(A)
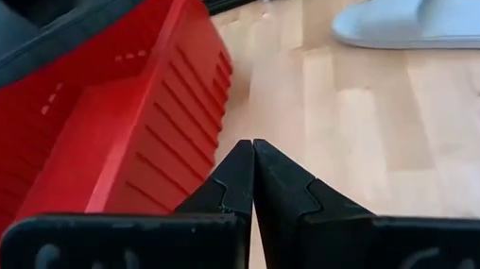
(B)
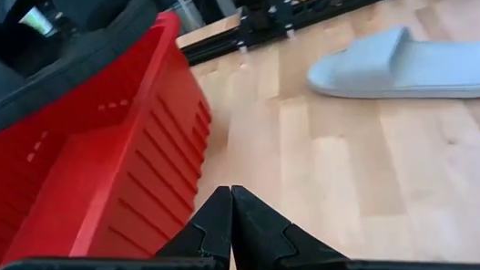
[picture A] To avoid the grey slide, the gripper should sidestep left.
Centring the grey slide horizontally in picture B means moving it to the left.
